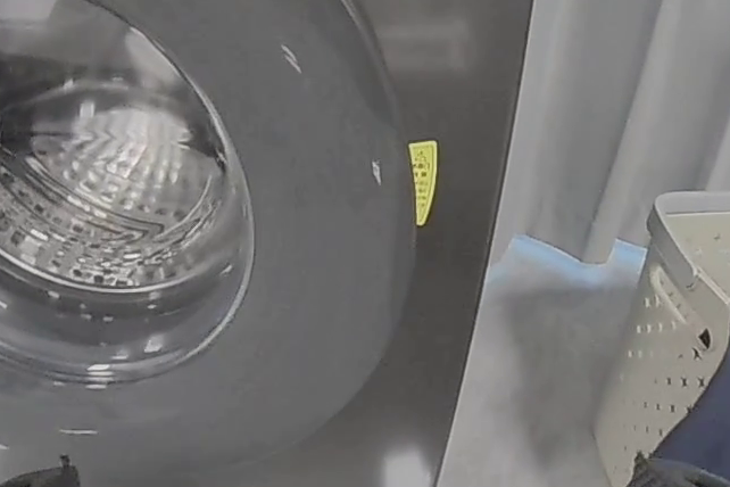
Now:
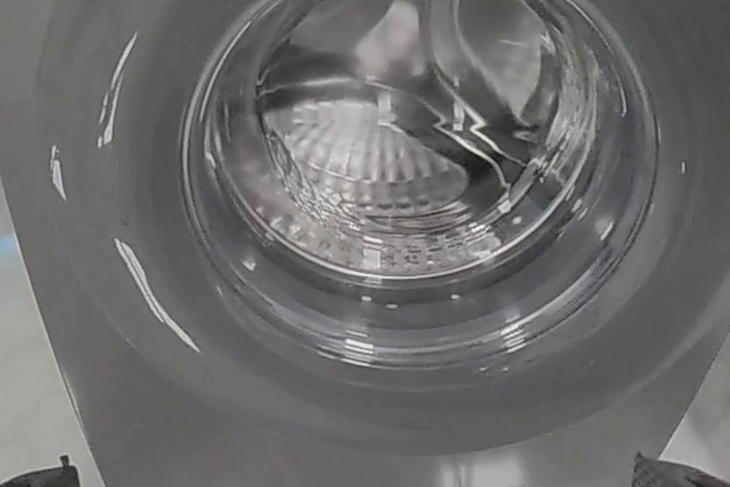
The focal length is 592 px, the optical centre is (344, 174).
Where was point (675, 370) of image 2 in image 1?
[406, 407]
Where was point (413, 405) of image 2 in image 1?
[96, 422]
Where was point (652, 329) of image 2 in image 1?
[301, 365]
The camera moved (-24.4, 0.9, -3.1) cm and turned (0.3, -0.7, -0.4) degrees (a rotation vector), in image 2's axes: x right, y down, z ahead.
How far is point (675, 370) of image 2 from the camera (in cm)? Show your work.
Match in image 1: (406, 407)
Lens distortion: too large to triangulate
Estimated depth ≈ 47.3 cm
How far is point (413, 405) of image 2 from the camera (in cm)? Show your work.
Match in image 1: (96, 422)
Lens distortion: too large to triangulate
Estimated depth ≈ 45.2 cm
